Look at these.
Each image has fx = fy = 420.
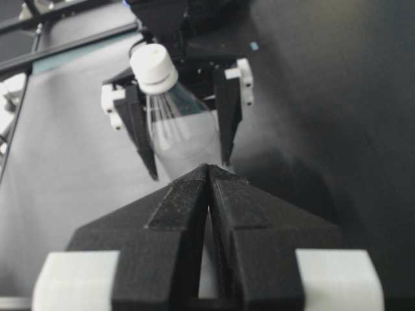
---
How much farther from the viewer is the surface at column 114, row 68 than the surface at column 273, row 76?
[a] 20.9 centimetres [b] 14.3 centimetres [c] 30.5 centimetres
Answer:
b
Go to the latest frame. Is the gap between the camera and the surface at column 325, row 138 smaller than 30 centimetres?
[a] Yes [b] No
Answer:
b
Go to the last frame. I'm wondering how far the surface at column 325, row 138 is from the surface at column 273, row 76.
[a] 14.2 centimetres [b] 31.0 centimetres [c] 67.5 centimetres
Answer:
a
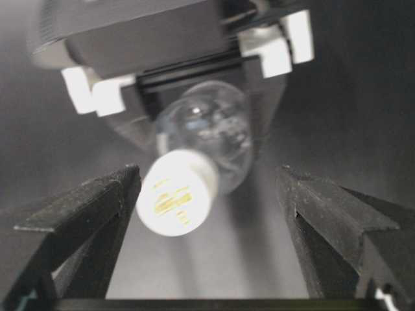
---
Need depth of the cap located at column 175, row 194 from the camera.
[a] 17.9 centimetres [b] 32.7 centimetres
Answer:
a
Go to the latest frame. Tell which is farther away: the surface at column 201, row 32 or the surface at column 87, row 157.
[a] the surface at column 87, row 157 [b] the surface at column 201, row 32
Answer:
a
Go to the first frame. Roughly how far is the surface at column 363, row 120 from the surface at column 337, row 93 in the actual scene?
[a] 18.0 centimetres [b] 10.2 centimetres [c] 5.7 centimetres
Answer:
c
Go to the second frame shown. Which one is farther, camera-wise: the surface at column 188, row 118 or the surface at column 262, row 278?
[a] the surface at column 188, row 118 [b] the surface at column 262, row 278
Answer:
b
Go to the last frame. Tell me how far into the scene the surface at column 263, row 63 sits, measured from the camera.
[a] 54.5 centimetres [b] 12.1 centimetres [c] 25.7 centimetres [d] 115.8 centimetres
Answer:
c
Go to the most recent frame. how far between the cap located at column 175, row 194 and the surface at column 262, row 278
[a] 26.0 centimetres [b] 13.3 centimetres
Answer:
a
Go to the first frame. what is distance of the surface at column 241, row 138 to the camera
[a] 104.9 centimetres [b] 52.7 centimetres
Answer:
b
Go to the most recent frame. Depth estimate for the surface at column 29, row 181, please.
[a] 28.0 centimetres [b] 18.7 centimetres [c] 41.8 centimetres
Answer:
c
